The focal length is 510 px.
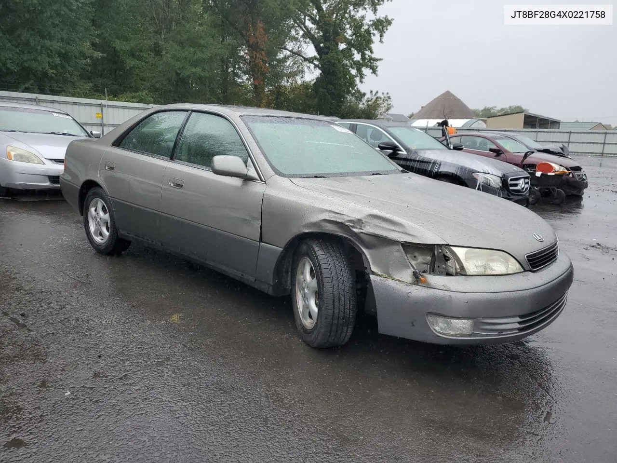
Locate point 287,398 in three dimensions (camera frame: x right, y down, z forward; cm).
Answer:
(-11, 90, 278)

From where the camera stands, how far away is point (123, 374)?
2.96 metres

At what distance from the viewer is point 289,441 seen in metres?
2.42

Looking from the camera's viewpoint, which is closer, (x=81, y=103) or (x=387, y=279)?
(x=387, y=279)

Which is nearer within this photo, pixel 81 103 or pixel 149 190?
pixel 149 190

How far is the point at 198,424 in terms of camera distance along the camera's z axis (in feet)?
8.25

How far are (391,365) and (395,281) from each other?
24.8 inches

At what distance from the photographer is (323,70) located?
4031 cm

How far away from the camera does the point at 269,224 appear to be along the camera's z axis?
3.51m

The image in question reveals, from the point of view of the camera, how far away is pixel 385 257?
9.71 ft

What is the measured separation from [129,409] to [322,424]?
3.23 ft

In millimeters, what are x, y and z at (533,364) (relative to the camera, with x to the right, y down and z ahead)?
(1453, 859, 3312)

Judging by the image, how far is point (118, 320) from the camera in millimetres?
3697

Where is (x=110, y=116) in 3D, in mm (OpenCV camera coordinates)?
(-7166, -4136, 18562)

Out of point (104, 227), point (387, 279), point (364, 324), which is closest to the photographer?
point (387, 279)

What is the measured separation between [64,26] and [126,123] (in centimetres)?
2040

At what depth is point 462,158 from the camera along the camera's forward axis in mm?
7957

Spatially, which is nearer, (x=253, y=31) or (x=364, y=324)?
(x=364, y=324)

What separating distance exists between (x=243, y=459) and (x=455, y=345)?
1.32m

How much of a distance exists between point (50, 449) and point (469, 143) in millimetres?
11632

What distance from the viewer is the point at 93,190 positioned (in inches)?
204

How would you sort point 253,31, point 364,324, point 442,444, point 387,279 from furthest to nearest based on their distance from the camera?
point 253,31
point 364,324
point 387,279
point 442,444

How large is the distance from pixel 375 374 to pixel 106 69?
34.4m
